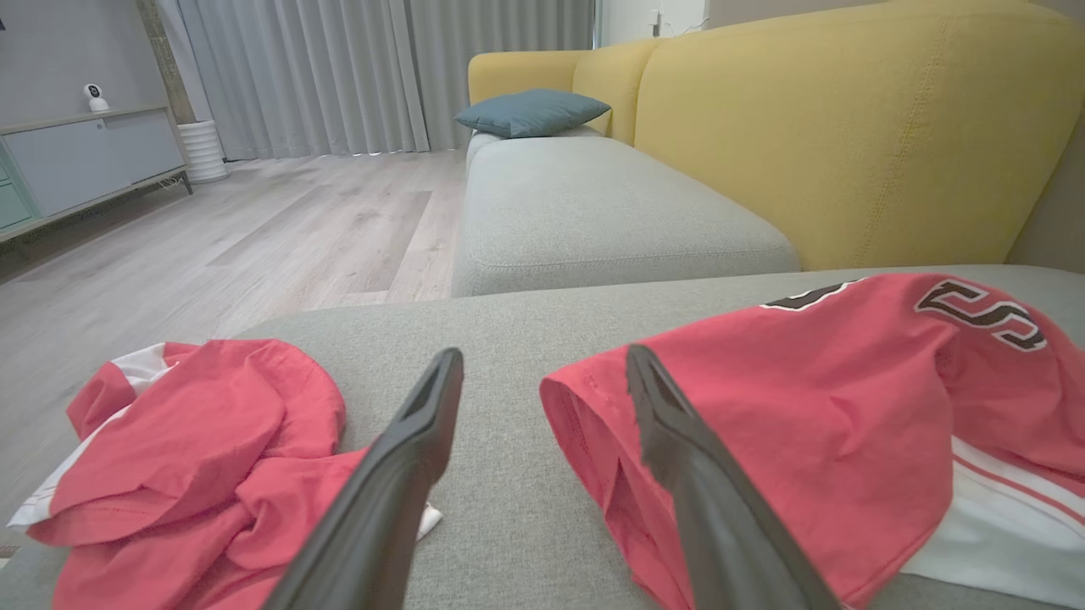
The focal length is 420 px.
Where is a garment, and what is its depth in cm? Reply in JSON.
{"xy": [883, 388], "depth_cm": 19.4}
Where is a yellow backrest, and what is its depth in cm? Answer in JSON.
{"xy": [871, 119], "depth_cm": 56.0}
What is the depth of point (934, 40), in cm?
49.3
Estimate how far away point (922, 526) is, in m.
0.18
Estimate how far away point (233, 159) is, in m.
3.35
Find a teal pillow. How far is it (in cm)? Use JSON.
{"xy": [536, 113], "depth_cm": 157.3}
